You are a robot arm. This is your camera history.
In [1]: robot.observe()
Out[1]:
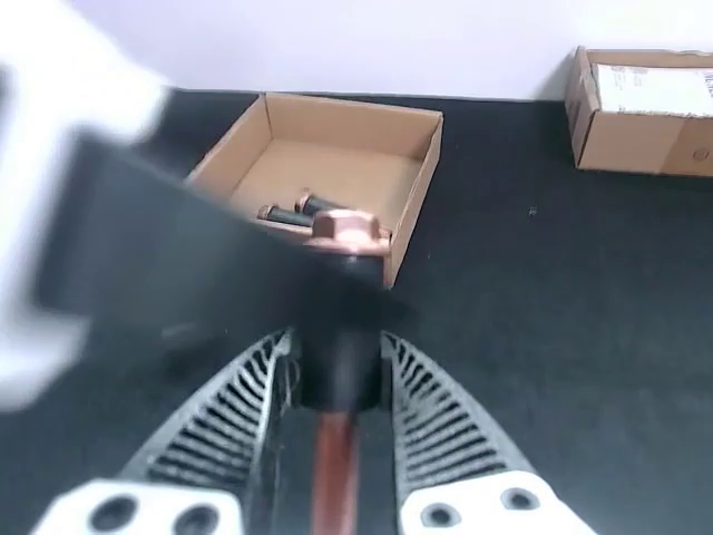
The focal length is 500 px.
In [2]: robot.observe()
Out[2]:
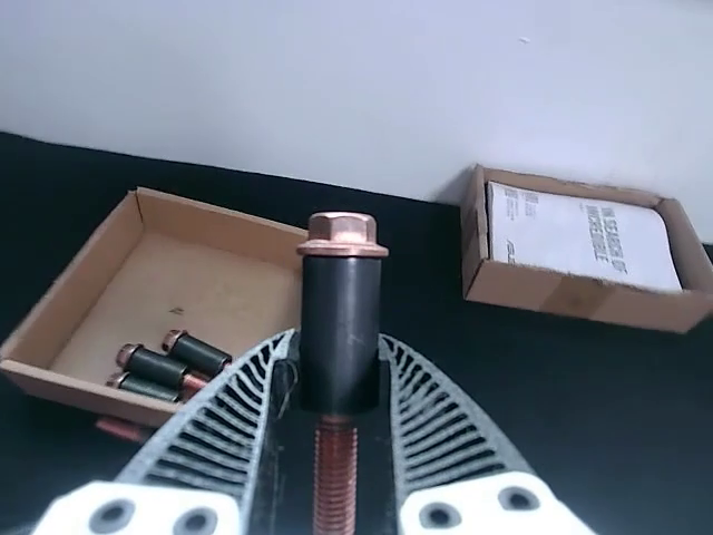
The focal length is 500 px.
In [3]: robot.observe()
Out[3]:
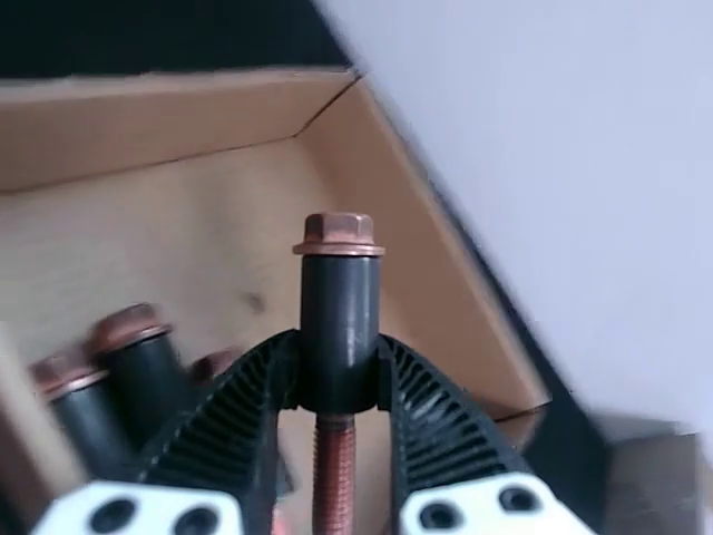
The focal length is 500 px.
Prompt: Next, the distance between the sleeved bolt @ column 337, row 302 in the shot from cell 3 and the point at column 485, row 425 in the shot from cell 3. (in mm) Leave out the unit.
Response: 43

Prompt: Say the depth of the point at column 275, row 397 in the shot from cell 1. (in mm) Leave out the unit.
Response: 108

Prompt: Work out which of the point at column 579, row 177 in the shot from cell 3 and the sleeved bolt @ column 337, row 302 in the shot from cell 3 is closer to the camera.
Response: sleeved bolt @ column 337, row 302 in the shot from cell 3

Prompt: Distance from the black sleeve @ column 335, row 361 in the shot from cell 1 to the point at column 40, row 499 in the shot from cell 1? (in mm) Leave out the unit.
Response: 210

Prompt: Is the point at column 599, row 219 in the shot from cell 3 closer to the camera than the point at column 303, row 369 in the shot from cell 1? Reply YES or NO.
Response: NO

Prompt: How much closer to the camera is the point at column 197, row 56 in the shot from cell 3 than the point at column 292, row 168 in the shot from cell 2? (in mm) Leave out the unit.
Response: 217

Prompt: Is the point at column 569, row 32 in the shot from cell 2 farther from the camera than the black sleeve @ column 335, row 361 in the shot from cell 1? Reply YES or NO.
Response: YES

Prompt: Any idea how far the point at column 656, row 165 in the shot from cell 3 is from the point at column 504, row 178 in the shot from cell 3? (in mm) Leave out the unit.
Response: 83

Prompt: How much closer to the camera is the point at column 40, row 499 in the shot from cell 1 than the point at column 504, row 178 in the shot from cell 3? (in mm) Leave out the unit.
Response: 80

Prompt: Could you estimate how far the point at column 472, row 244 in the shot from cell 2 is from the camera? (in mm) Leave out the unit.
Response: 398

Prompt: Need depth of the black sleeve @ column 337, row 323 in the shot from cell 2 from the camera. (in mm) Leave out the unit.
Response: 120

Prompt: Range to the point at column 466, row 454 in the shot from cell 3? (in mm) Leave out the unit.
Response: 91

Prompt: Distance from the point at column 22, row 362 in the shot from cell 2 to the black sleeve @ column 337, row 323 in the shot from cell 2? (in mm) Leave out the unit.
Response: 272

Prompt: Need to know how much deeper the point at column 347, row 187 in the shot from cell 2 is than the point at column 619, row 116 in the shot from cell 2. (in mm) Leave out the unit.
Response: 97

